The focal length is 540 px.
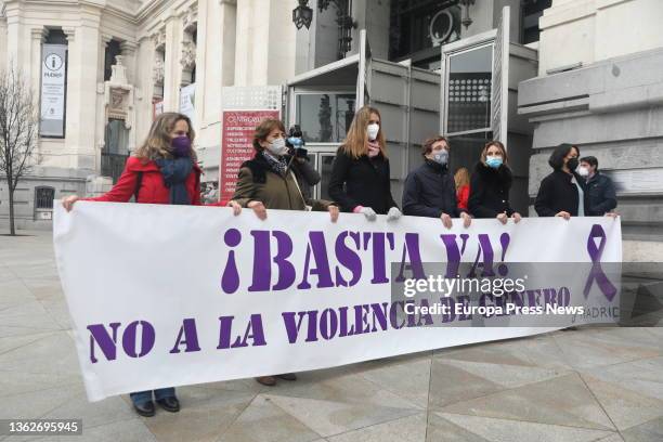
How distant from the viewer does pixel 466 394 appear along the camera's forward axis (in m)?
3.52

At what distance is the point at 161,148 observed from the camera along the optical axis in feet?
10.8

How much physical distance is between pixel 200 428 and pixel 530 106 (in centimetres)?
675

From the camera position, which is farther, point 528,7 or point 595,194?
point 528,7

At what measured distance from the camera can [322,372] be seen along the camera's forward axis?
159 inches

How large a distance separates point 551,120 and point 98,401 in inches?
270

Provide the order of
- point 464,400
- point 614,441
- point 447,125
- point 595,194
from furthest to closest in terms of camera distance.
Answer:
point 447,125 > point 595,194 > point 464,400 > point 614,441

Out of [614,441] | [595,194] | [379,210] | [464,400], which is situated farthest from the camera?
[595,194]

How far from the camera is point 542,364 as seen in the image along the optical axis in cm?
423

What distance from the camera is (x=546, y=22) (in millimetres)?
7945

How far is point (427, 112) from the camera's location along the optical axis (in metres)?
11.2

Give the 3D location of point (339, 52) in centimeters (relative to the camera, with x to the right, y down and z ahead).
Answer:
(22, -446, 1431)

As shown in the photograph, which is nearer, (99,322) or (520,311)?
(99,322)

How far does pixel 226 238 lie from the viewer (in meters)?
3.42

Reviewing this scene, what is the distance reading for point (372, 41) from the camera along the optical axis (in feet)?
46.6

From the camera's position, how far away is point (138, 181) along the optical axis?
3.28m

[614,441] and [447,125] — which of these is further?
[447,125]

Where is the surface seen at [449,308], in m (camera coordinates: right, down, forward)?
(1.01, 0.75, 4.62)

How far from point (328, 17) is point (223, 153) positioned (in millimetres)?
4506

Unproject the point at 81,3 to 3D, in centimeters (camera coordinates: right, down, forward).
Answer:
(-1232, -1072, 2666)

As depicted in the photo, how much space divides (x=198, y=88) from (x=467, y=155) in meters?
11.3

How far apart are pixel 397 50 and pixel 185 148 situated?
12158mm

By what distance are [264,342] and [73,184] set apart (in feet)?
86.8
